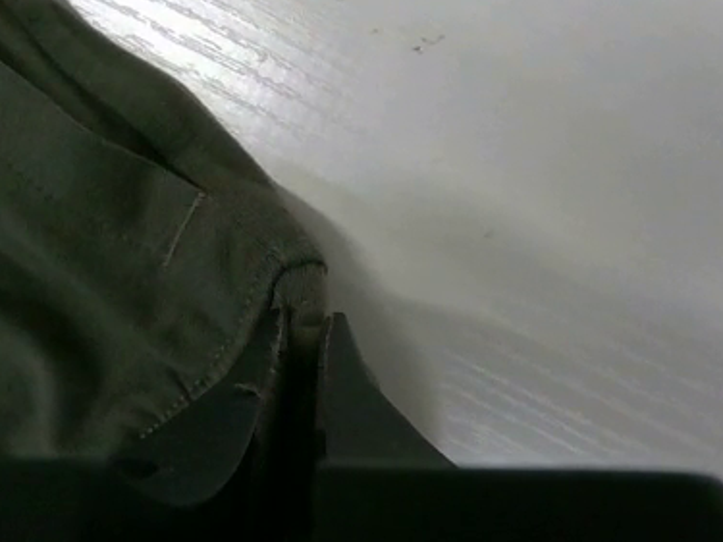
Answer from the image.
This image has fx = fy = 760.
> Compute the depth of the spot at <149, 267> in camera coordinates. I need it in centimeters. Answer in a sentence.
The spot at <149, 267> has a depth from the camera of 16.4 cm.
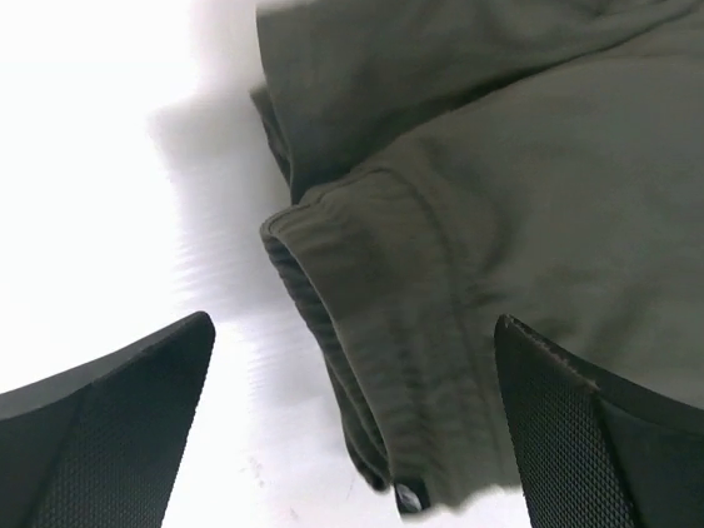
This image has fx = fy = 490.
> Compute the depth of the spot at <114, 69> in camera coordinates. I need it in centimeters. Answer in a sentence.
The spot at <114, 69> has a depth from the camera of 19.7 cm.
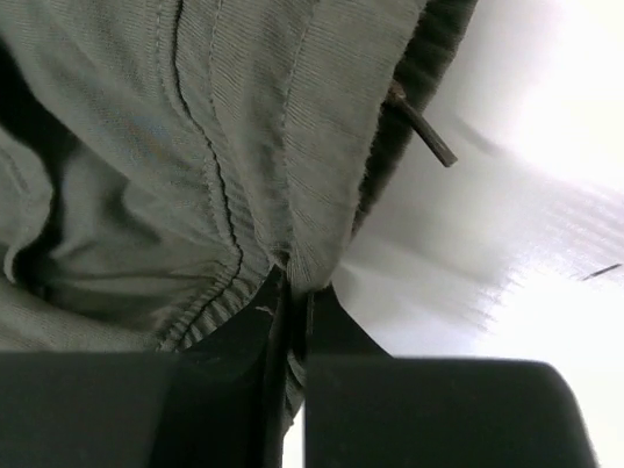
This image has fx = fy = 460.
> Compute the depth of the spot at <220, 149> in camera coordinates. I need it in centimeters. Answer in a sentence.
The spot at <220, 149> has a depth from the camera of 13.2 cm.
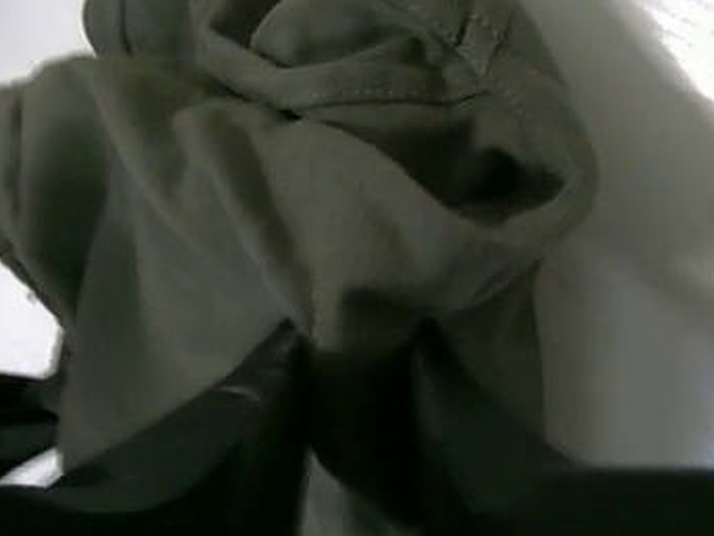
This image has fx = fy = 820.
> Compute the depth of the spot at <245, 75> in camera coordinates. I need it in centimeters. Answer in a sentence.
The spot at <245, 75> has a depth from the camera of 16.3 cm.
